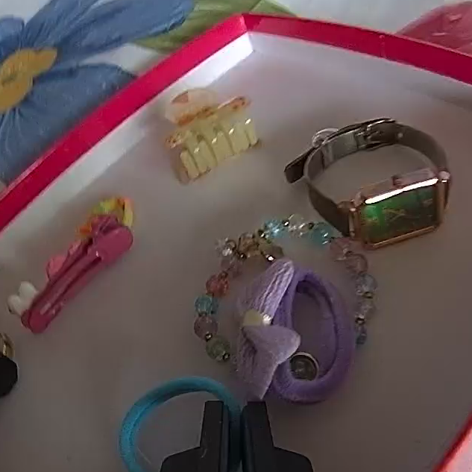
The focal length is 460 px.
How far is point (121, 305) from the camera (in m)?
0.171
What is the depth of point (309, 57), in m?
0.215
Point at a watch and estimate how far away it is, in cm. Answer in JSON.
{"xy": [402, 206], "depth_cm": 14.3}
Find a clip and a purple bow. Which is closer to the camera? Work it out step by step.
Clip: at (70, 271), depth ≈ 17.7 cm
Purple bow: at (265, 344), depth ≈ 12.5 cm
Compare the depths: 12.5 < 17.7
Closer: purple bow
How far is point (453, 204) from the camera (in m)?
0.149
